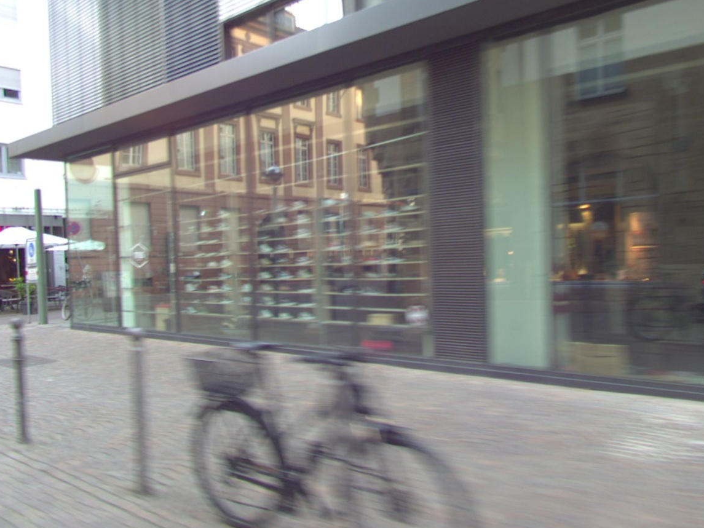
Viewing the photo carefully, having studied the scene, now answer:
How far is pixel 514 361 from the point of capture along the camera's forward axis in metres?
7.16

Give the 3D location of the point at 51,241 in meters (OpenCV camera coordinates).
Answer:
(-10.30, -0.76, 20.72)

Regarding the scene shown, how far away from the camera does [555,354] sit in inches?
262

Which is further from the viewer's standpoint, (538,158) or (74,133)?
(74,133)

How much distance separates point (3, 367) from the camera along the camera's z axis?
9.02 m

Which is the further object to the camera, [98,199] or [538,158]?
[98,199]

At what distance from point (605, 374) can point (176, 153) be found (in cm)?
796

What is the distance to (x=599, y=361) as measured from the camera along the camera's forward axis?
6305 mm

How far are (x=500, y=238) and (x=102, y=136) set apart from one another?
26.8 ft

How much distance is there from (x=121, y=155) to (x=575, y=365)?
972cm

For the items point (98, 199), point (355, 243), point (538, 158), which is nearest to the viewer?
point (538, 158)

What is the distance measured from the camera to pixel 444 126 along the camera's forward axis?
23.7 ft

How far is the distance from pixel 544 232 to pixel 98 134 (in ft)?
28.3

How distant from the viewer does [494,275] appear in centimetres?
698

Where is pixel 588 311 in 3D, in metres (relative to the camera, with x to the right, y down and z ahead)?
(2.34, 0.46, 6.18)

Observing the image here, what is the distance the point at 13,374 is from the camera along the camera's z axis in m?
8.41

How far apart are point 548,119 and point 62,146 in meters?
9.97

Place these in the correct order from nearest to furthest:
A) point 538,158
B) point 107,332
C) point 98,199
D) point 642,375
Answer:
point 642,375, point 538,158, point 107,332, point 98,199

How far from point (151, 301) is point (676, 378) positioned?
33.7ft

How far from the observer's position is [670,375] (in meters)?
5.94

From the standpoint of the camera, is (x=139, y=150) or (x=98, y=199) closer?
(x=139, y=150)

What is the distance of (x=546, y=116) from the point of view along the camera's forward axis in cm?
685

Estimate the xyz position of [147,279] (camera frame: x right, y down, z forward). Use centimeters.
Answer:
(-408, 31, 1212)
